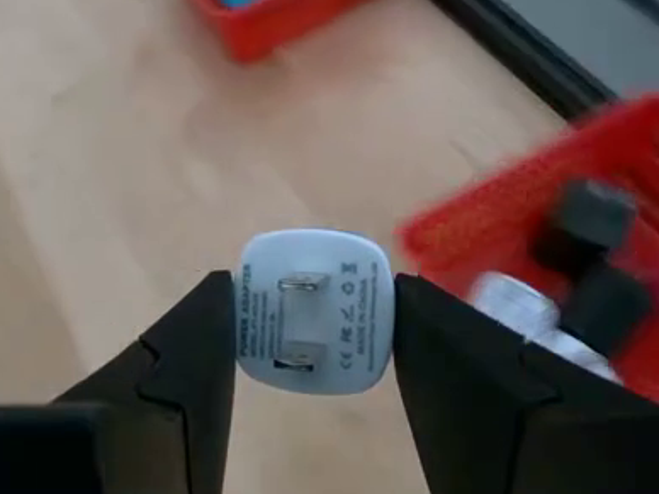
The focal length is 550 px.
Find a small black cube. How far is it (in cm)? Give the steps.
Pixel: (591, 216)
Endpoints: (564, 272), (609, 186)
Size in pixels = √((609 - 564)² + (272 - 186)²) = 97 px
Real size ≈ 4.5 cm
Distance = focal length · real size / size in pixels = 550 · 4.5 / 97 = 25.5 cm
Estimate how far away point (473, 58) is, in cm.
35.1
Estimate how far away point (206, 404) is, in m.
0.071
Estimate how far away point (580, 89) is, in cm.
31.0
